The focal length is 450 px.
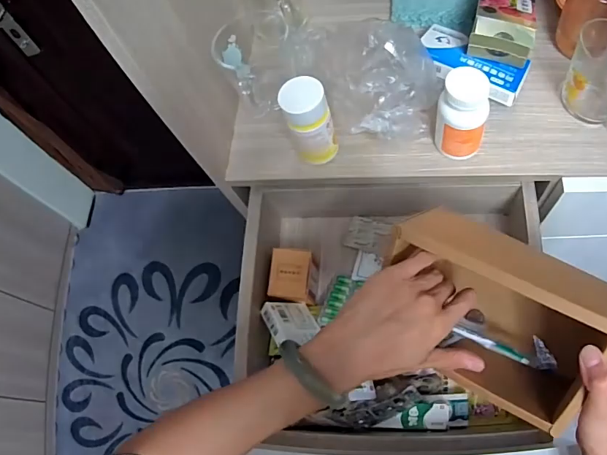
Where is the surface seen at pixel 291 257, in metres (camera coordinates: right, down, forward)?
(-0.016, 0.036, 0.557)

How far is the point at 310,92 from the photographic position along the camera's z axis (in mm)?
408

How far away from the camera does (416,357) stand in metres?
0.339

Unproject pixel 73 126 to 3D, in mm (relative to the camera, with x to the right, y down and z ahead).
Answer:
(-800, -329, 1371)

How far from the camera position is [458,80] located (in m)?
0.383

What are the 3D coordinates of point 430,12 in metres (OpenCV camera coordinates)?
(0.163, -0.288, 0.534)

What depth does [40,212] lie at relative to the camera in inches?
61.38

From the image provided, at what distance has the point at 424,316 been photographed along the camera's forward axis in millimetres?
341

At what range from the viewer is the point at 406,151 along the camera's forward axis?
48.4 cm

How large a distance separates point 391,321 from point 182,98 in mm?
281

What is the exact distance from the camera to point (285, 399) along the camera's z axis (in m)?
0.315

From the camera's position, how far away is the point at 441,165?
0.468 metres

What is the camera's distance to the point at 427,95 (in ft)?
1.534

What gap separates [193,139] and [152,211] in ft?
4.771
